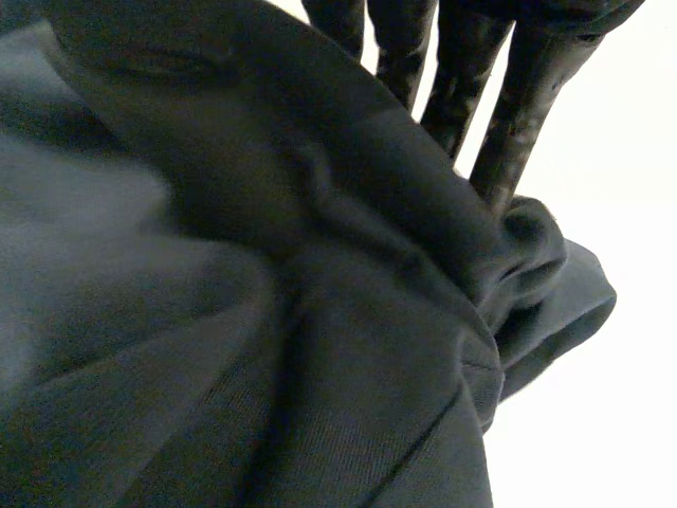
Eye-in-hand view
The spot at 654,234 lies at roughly 22.1 inches from the camera.
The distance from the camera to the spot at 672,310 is 17.8 inches.
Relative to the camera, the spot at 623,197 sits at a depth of 22.3 inches.
